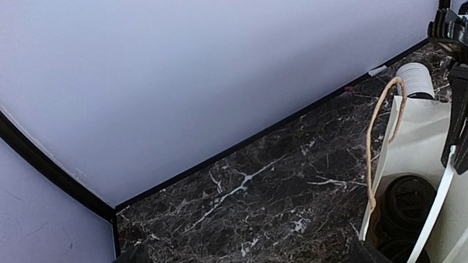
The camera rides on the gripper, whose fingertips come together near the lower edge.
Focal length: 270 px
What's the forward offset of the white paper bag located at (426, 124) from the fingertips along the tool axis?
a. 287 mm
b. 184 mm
b
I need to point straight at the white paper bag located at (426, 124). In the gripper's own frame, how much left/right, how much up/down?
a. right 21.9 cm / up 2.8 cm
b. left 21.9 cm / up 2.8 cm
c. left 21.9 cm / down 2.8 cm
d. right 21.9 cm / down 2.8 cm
d
